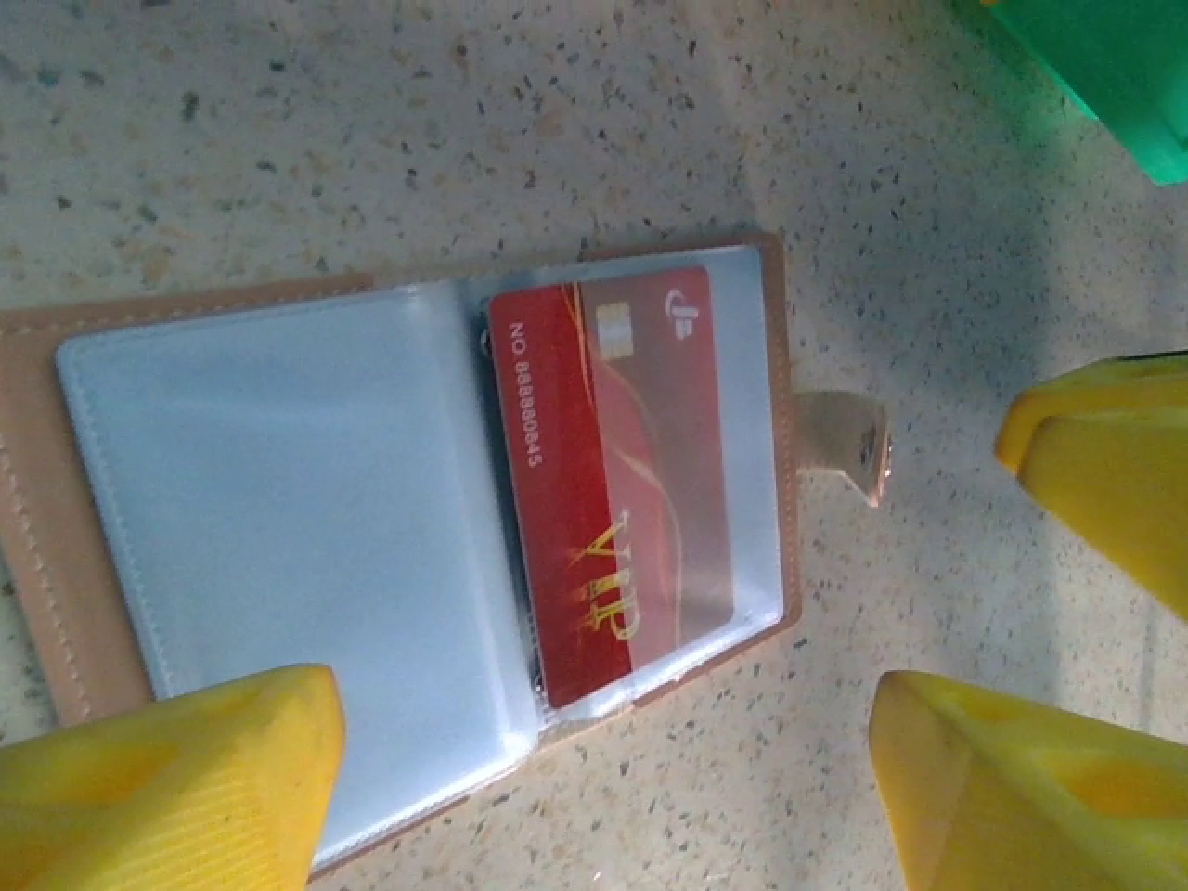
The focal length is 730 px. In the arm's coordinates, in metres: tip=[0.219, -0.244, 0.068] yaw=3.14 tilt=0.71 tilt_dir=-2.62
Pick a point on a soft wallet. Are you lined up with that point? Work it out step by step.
Soft wallet: at (262, 466)
Spot straight below the gripper: (443, 599)
Error right in the image ~ -0.029 m
Error up in the image ~ 0.028 m
Image right, in the arm's axes = (cos(yaw), sin(yaw)) = (cos(3.14), sin(3.14)) = (-1.000, 0.002)
Image up, in the arm's axes = (-sin(yaw), cos(yaw)) = (-0.002, -1.000)
Move = error right * image right + error up * image up = -0.029 * (-1.000, 0.002) + 0.028 * (-0.002, -1.000) = (0.029, -0.028) m
New position = tip + move = (0.219, -0.244) + (0.029, -0.028) = (0.248, -0.272) m
Distance to move = sqrt(0.029**2 + (-0.028)**2) = 0.040 m
Lined up (within 0.02 m)? 0.040 >= 0.02, so no
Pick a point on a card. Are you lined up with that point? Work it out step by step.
Card: at (622, 490)
Spot straight below the gripper: (443, 599)
Error right in the image ~ 0.040 m
Error up in the image ~ 0.016 m
Image right, in the arm's axes = (cos(yaw), sin(yaw)) = (cos(3.14), sin(3.14)) = (-1.000, 0.002)
Image up, in the arm's axes = (-sin(yaw), cos(yaw)) = (-0.002, -1.000)
Move = error right * image right + error up * image up = 0.040 * (-1.000, 0.002) + 0.016 * (-0.002, -1.000) = (-0.040, -0.016) m
New position = tip + move = (0.219, -0.244) + (-0.040, -0.016) = (0.179, -0.260) m
Distance to move = sqrt((-0.040)**2 + (-0.016)**2) = 0.043 m
Lined up (within 0.02 m)? 0.043 >= 0.02, so no
